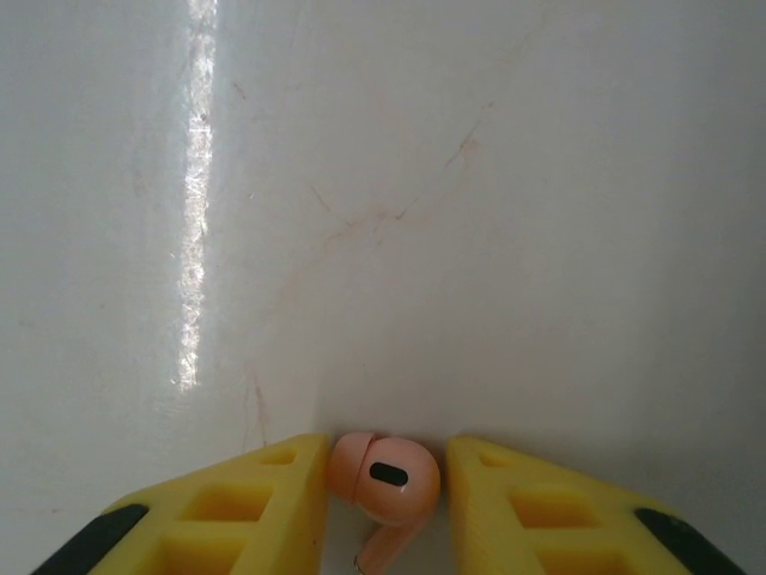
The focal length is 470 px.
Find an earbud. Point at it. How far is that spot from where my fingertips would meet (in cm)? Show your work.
Where the fingertips would meet: at (387, 455), depth ≈ 9.4 cm
Earbud: at (387, 476), depth ≈ 8.4 cm
Ahead = object depth - fingertip depth = 8.4 - 9.4 = -1.0 cm
Right of the fingertips ≈ 0.0 cm
Down from the fingertips ≈ 0.0 cm
Straight-line distance = sqrt(ahead^2 + right^2 + down^2) = sqrt((-1.0)^2 + 0.0^2 + 0.0^2) = 1.0 cm
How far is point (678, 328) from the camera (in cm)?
8.5
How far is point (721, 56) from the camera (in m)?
0.077
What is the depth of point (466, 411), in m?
0.093
